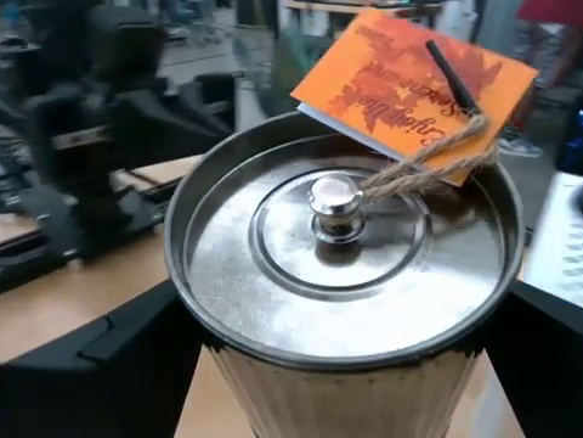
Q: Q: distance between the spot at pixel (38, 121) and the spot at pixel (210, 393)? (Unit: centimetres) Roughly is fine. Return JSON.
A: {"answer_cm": 24}
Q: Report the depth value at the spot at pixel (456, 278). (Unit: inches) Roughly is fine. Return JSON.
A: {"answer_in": 3}
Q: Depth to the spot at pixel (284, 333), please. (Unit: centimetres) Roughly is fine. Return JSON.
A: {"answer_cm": 8}
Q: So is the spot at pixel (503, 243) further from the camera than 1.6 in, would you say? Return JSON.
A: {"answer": true}
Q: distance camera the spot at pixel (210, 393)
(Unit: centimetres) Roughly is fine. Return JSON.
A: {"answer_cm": 33}
